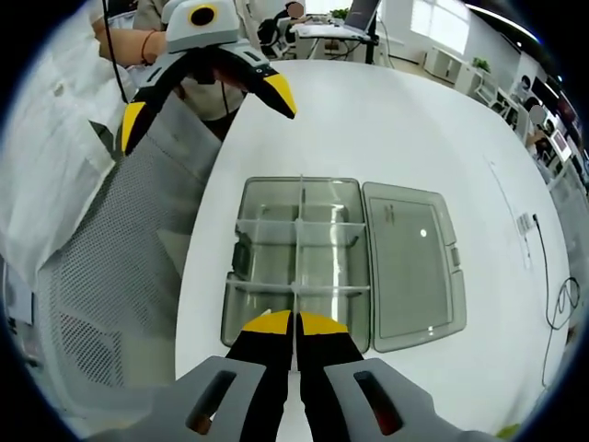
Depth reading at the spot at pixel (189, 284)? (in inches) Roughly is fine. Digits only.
8
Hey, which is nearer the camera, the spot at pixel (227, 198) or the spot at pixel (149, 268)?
spot at pixel (149, 268)
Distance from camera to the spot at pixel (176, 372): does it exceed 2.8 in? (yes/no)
Yes
